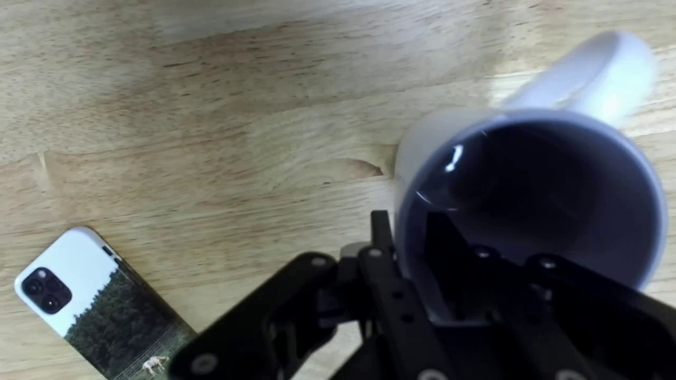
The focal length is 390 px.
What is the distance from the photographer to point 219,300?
0.921 ft

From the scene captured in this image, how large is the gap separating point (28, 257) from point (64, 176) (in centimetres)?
7.0

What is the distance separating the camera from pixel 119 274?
0.886ft

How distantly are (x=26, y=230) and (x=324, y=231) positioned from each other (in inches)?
8.33

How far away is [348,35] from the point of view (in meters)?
0.235

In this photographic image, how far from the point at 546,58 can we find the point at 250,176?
0.652 ft

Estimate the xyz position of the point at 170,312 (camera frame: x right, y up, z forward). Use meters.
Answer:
(-0.122, -0.087, 0.280)

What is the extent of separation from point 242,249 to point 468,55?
0.194 meters

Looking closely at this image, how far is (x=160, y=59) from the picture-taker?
0.243 meters

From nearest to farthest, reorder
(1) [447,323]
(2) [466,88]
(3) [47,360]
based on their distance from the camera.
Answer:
1. (1) [447,323]
2. (2) [466,88]
3. (3) [47,360]

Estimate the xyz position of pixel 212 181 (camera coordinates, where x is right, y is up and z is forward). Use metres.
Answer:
(-0.086, 0.007, 0.260)

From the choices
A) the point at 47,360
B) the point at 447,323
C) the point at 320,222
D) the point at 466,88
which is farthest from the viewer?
the point at 47,360

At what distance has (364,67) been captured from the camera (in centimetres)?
23.9

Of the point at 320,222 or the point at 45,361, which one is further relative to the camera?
the point at 45,361

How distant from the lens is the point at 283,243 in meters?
0.268

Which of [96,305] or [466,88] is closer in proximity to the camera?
[466,88]

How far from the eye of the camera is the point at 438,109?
0.243 metres

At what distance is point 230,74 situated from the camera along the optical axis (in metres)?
0.243

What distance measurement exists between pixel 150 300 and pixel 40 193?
0.344 ft

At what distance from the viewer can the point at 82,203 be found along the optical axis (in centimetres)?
26.8

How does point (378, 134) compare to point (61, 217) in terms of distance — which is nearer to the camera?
point (378, 134)

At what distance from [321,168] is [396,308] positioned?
17.0 centimetres

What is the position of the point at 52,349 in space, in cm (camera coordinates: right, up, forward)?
(-22.0, -12.1, 29.6)
